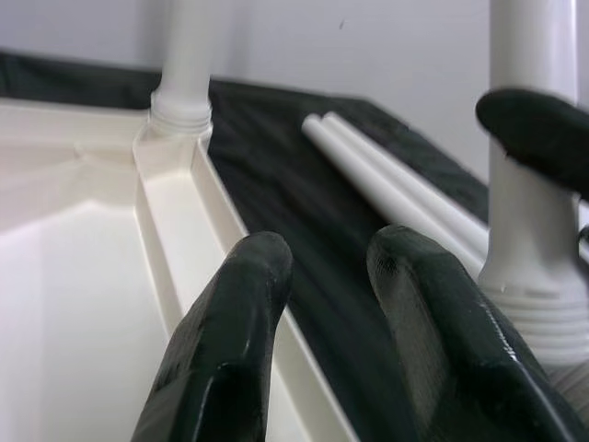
Operator: checking depth order, pixel 570,243 or pixel 331,306 nearer the camera?
[A] pixel 570,243
[B] pixel 331,306
Robot: A
Operator: If I'm looking through this camera, how far away is pixel 160,212?
[A] 412 mm
[B] 229 mm
Robot: B
Operator: Compare the depth of pixel 386,179 and pixel 334,321. Which is farther?
[A] pixel 386,179
[B] pixel 334,321
Robot: A
Operator: Length of the straight line joining pixel 334,321 and pixel 386,179?
[A] 266 mm
[B] 182 mm
[C] 125 mm
Robot: B
Operator: So how far away from us is pixel 323,221 in this picture?
[A] 305 mm
[B] 1136 mm
[C] 589 mm
Robot: A
